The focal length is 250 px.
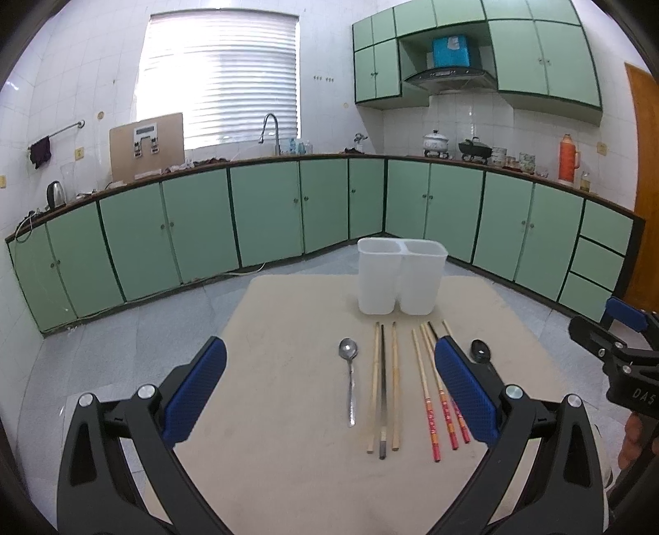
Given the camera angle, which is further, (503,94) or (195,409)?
(503,94)

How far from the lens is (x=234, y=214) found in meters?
1.526

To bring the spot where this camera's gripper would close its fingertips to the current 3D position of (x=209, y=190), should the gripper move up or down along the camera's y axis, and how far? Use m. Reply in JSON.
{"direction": "up", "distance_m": 0.520}

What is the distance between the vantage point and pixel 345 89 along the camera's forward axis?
2.159 meters

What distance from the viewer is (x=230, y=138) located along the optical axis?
1780 mm

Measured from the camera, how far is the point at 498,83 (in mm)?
1075

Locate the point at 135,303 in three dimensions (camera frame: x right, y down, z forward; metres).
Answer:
(-1.303, 0.222, 1.306)

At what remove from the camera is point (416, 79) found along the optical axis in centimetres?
159.1

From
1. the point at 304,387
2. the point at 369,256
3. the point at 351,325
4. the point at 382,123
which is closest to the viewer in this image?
the point at 304,387

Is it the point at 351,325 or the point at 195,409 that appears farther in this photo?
the point at 351,325

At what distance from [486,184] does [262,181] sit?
1.500 metres

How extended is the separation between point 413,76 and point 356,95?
2.616 ft

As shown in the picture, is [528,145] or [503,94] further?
[528,145]

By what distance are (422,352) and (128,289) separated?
169.5 centimetres

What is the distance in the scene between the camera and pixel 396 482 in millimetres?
180

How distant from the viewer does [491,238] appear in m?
1.490

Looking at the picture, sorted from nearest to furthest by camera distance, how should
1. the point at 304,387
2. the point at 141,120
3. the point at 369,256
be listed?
the point at 304,387 → the point at 369,256 → the point at 141,120

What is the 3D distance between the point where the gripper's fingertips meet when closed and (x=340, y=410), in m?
0.196

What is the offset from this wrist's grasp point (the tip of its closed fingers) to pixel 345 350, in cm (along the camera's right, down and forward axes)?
(2.2, 8.7, 23.8)

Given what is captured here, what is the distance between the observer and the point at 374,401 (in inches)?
11.10

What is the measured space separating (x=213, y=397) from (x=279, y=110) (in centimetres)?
230.7

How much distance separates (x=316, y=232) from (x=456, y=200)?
3.578 feet

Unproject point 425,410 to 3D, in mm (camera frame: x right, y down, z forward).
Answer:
(115, 173, 260)

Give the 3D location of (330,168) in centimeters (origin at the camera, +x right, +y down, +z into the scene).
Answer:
(0.0, -75.7, 179.7)

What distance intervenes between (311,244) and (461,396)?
6.172 feet

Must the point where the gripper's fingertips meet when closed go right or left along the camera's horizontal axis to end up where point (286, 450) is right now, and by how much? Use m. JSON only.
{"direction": "left", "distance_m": 0.048}

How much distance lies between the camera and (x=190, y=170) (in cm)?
126.1
